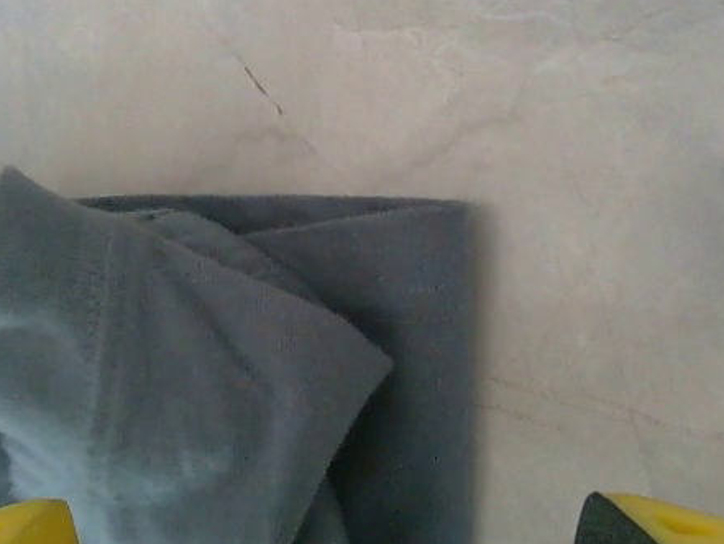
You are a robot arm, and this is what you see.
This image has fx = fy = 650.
The t-shirt seen at (210,434) is at a depth of 12.4 cm.
From where the picture was taken, the point at (41,45) is about 20.3 cm away.
The distance between the lens and the point at (623,184) is 12.7 cm.
The camera depth at the point at (669,470) is 12.6 cm.
From the lens, the point at (440,359) is about 14.3 cm away.
Relative to the camera, the point at (404,92) sits at a depth of 14.6 cm.
